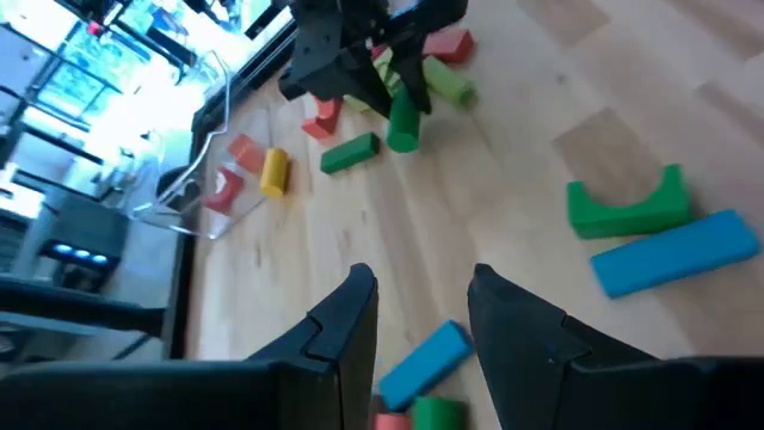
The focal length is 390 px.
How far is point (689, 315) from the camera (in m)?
0.208
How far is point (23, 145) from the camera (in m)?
3.147
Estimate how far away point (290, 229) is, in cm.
46.0
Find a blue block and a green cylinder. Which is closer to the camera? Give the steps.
Blue block: pixel (714, 243), depth: about 20.2 cm
Green cylinder: pixel (404, 114), depth: about 35.5 cm
Depths: 20.2 < 35.5
Closer: blue block
